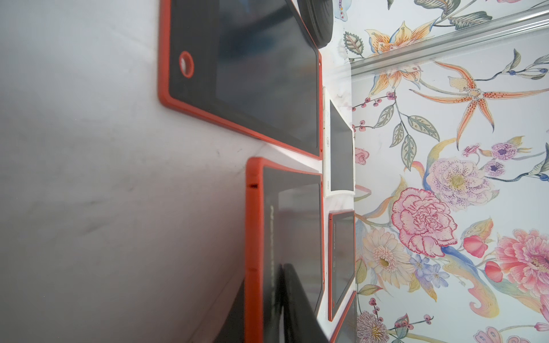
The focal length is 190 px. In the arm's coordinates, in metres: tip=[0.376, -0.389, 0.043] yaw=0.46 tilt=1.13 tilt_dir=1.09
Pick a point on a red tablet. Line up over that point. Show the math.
Red tablet: pixel (342, 236)
Spot straight below the gripper: (229, 264)
Offset right in the picture ≈ 0.288 m
Offset up in the picture ≈ -0.043 m (measured parallel to the ground, though from here the point appears above the landing spot)
Picture right, in the arm's axes = (cos(yaw), sin(yaw)) = (cos(0.46), sin(0.46)) = (0.896, 0.444)
Picture up, in the arm's axes = (-sin(yaw), cos(yaw)) = (-0.444, 0.896)
Move = offset right * picture right + offset up * picture up = 0.288 * (0.896, 0.444) + (-0.043) * (-0.444, 0.896) = (0.277, 0.089) m
Target = tip + move = (0.376, -0.389) + (0.277, 0.089) = (0.653, -0.300) m
Length of the move = sqrt(0.277^2 + 0.089^2) = 0.291 m
Lined up to begin with (within 0.02 m)? 0.291 >= 0.02, so no
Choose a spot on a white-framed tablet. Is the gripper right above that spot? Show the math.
White-framed tablet: pixel (338, 165)
Spot straight below the gripper: (229, 264)
Offset right in the picture ≈ 0.272 m
Offset up in the picture ≈ 0.077 m
Picture right, in the arm's axes = (cos(yaw), sin(yaw)) = (cos(0.46), sin(0.46)) = (0.896, 0.444)
Picture up, in the arm's axes = (-sin(yaw), cos(yaw)) = (-0.444, 0.896)
Move = offset right * picture right + offset up * picture up = 0.272 * (0.896, 0.444) + 0.077 * (-0.444, 0.896) = (0.210, 0.190) m
Target = tip + move = (0.376, -0.389) + (0.210, 0.190) = (0.586, -0.199) m
Length of the move = sqrt(0.210^2 + 0.190^2) = 0.283 m
Lined up (within 0.02 m)? 0.283 >= 0.02, so no
